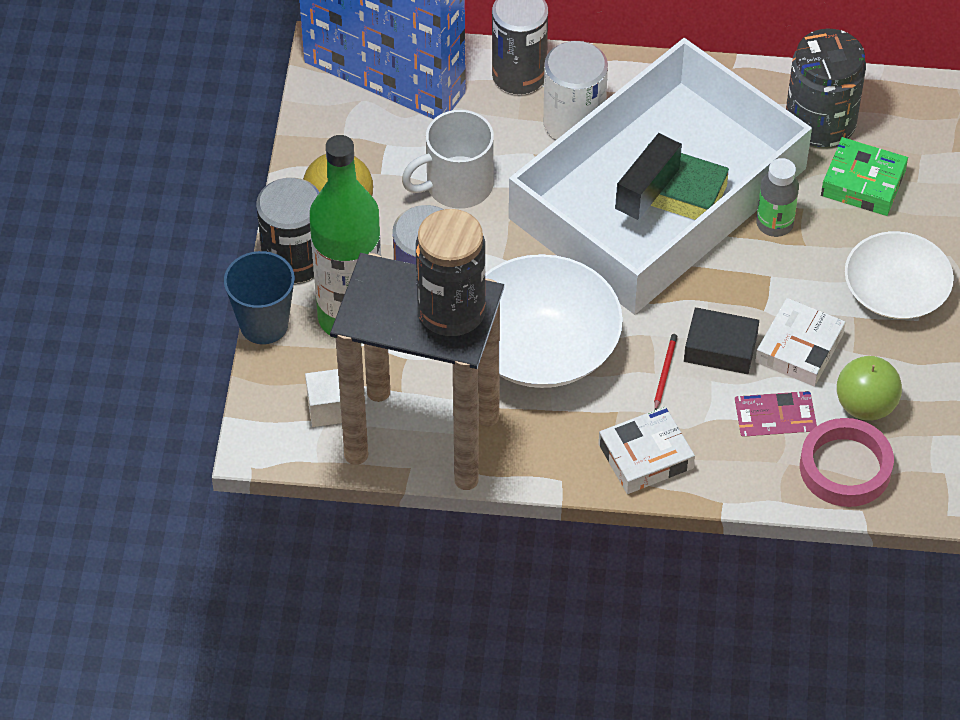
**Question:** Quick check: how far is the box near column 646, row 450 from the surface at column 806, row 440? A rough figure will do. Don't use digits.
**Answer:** Eighteen centimetres

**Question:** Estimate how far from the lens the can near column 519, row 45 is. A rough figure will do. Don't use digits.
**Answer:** Three hundred thirty-two centimetres

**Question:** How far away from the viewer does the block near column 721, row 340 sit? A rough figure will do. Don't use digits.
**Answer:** Three hundred fifteen centimetres

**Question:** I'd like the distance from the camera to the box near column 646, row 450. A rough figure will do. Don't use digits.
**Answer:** Three hundred seven centimetres

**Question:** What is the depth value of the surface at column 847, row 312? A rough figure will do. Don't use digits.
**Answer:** Three hundred twenty-one centimetres

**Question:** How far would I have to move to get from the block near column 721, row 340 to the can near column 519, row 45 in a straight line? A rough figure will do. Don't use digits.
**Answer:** Forty-five centimetres

